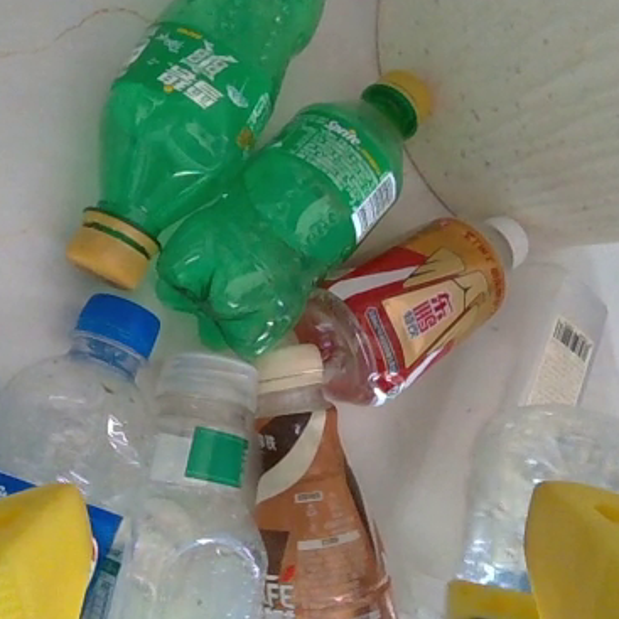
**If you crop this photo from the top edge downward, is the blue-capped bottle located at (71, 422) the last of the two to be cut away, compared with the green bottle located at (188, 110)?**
Yes

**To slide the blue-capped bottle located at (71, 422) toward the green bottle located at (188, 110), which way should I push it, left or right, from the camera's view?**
Right

